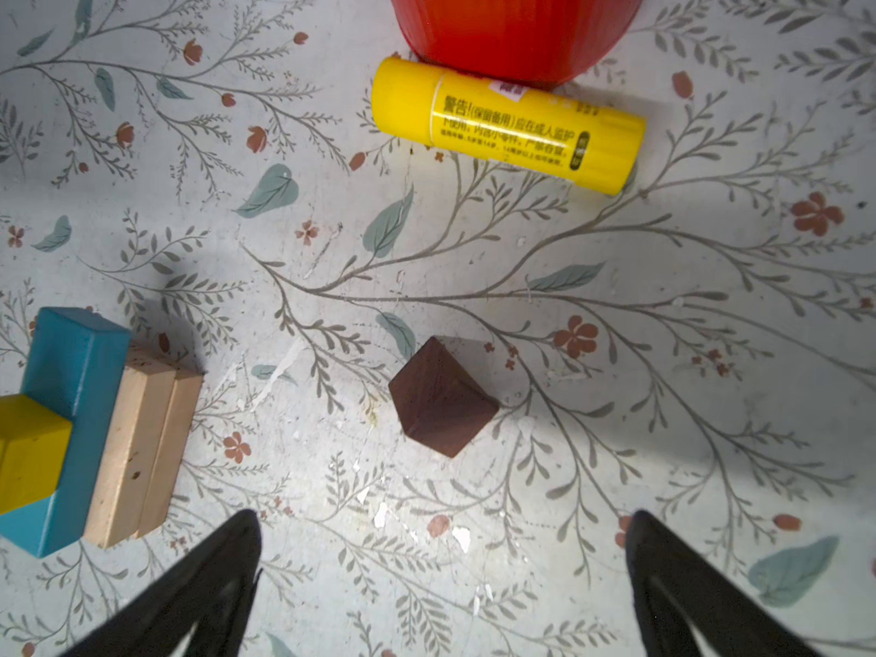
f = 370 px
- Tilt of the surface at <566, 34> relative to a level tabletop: 89°
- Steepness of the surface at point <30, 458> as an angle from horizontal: 88°
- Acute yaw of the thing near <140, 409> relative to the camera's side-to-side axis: 79°
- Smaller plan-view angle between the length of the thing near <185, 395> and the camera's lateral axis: 73°
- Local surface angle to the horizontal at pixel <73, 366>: 3°
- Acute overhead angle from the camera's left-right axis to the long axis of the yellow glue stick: 18°
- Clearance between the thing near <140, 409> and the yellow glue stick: 0.130 m
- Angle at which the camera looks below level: 77°
